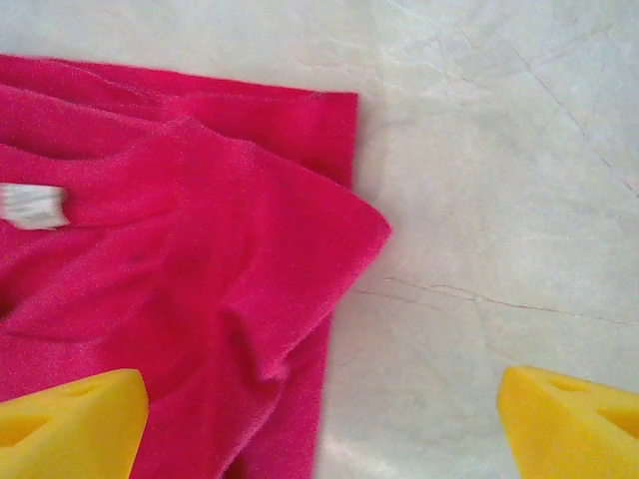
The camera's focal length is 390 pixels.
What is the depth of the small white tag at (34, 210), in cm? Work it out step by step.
Physical span: about 1.8 cm
Endpoints: (34, 186), (34, 229)
Span in the image = 229 - 186 = 43 px
Depth = focal length * physical span / span in the image = 390 * 1.8 / 43 = 16.3 cm
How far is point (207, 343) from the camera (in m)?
0.15
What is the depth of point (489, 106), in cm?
12.7
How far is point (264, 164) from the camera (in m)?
0.14
